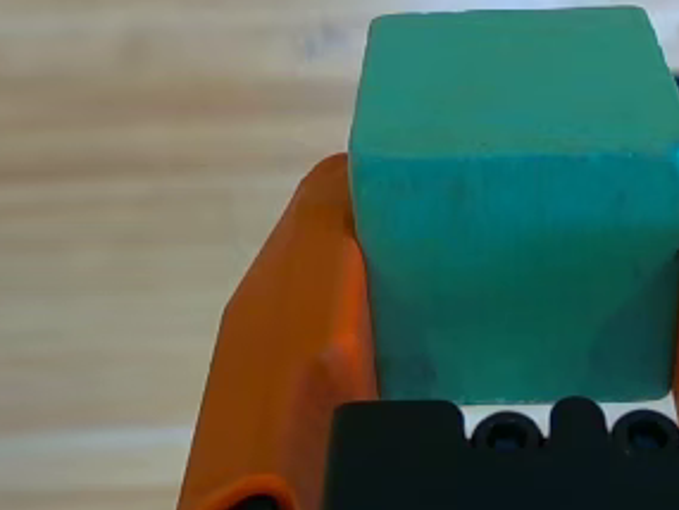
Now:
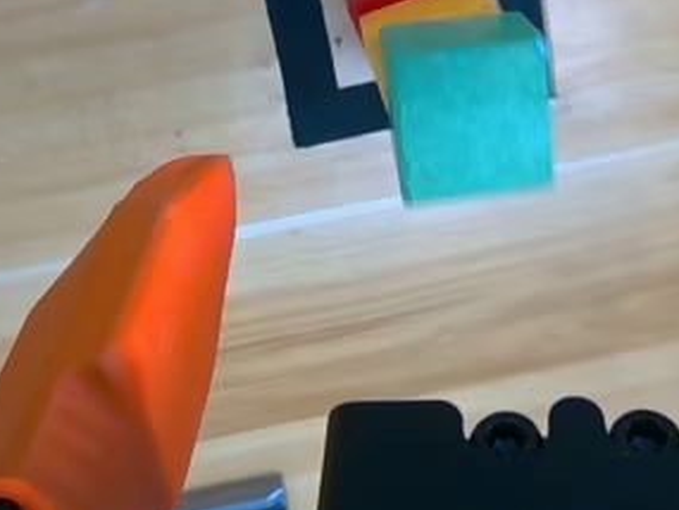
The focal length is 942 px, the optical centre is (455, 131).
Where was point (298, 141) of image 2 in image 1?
hidden
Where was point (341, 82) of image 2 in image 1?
hidden
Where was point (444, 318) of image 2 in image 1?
out of view
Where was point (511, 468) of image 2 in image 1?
on the gripper
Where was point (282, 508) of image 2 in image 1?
out of view
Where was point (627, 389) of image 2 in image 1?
out of view
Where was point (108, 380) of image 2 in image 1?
on the gripper
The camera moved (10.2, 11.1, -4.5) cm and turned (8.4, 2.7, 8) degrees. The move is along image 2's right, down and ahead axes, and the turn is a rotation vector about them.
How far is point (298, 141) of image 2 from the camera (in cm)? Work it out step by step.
In image 1: hidden, so can't triangulate
Depth by eye ≈ 35.9 cm
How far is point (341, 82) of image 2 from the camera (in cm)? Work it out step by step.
In image 1: hidden, so can't triangulate
Depth by eye ≈ 35.4 cm
